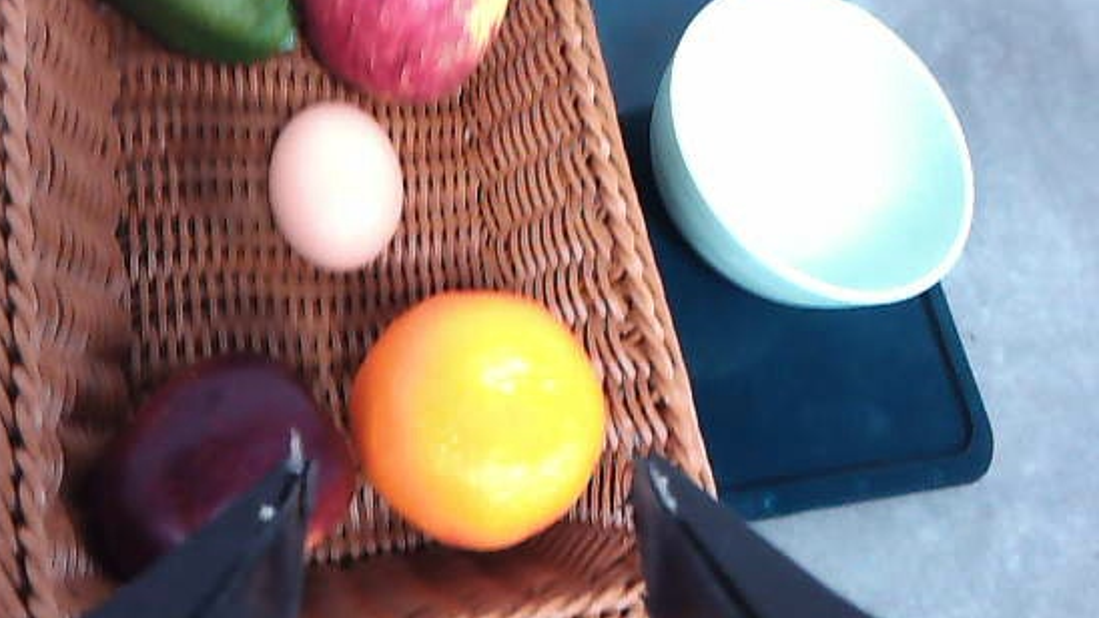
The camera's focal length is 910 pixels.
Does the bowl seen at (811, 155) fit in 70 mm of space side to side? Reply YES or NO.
NO
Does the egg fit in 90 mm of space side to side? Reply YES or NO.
YES
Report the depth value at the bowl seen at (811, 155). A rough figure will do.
415 mm
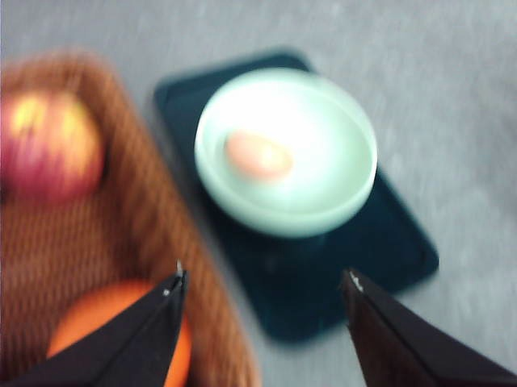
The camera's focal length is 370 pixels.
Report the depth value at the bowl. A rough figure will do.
326 mm
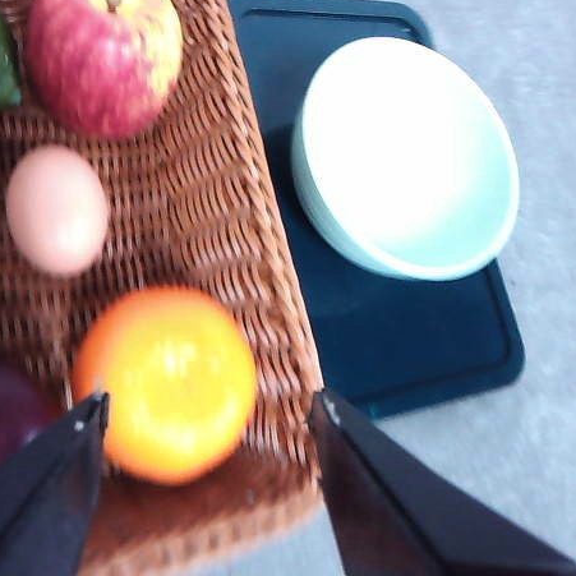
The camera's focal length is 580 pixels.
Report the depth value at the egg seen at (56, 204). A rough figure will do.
251 mm
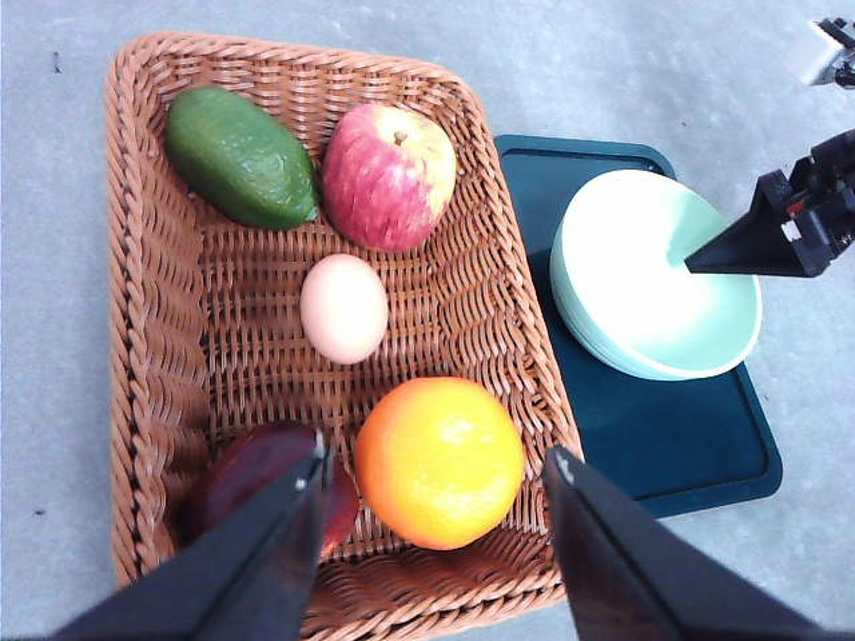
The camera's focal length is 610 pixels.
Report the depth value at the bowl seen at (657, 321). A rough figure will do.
410 mm
